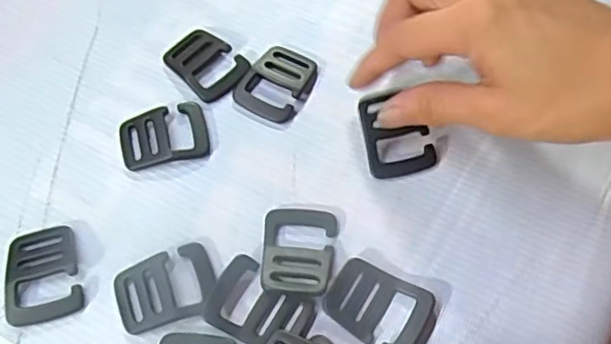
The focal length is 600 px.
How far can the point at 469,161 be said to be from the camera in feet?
0.957

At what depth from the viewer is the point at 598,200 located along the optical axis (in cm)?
28.2

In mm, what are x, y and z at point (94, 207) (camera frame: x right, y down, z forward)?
(-101, 17, 285)

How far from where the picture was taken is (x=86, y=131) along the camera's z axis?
304mm

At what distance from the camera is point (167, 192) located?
288mm

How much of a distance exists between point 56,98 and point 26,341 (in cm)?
12.5

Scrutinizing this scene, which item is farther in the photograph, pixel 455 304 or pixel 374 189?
pixel 374 189

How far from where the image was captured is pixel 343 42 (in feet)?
1.072

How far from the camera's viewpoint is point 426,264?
269 mm

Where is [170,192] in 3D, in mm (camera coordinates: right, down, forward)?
(-65, 10, 288)

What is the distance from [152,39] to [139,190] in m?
0.092

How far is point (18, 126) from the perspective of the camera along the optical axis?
30.4cm

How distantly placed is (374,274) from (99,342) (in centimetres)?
12.2

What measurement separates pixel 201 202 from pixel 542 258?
0.521ft

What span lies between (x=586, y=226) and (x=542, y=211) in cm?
2.0

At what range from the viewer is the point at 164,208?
0.932 ft

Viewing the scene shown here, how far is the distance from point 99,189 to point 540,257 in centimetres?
20.9

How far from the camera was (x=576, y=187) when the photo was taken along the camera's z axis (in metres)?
0.285

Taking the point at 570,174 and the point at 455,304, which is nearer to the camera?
the point at 455,304

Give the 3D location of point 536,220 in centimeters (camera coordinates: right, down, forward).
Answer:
(10.8, 2.3, 27.8)

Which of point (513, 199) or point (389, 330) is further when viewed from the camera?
point (513, 199)
